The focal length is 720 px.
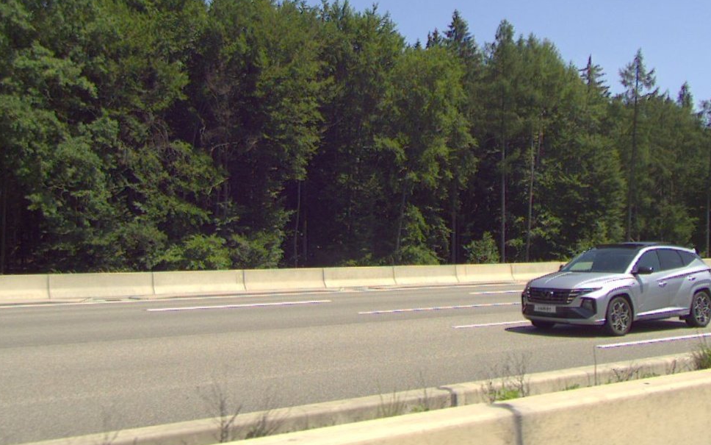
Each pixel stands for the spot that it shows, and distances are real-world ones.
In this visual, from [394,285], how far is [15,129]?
70.6ft

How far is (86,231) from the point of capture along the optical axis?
42.2m

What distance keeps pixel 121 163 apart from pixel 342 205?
19.7 metres

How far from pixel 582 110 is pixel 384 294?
61063mm

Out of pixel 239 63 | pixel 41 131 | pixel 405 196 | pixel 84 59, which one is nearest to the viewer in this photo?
pixel 41 131

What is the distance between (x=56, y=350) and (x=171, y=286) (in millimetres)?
13609

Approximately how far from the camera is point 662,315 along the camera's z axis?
14.7 meters

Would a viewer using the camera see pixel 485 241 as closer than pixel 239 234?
No

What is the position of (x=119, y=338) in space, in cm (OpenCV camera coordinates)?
(-413, 196, 1234)

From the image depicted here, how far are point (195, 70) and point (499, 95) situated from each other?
102ft

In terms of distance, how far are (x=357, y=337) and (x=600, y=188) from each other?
69.8 m

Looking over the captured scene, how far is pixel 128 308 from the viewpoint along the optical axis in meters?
18.5

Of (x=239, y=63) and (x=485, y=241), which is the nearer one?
(x=239, y=63)

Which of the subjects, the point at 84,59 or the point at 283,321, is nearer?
the point at 283,321

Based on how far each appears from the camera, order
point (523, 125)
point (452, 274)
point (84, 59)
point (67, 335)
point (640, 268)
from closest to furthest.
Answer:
point (67, 335) < point (640, 268) < point (452, 274) < point (84, 59) < point (523, 125)

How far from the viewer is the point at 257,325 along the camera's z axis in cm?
1451

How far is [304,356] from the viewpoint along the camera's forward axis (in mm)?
10592

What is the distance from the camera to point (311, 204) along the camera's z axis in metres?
66.6

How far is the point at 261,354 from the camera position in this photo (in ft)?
35.5

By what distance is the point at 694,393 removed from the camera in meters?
3.29

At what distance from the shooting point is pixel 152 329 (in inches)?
537

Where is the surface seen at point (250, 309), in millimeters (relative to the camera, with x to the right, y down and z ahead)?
(-2629, 2087, 17977)

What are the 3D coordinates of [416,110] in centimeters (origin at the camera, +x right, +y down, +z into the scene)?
(515, -930, 6336)
